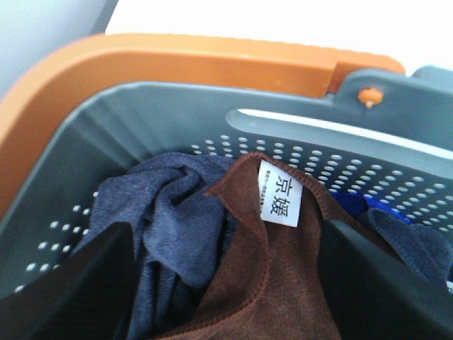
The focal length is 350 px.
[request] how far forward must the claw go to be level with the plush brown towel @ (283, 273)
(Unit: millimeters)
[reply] 61
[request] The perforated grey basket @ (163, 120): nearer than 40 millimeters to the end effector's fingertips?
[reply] no
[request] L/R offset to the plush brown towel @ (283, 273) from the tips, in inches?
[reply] 1.3 right
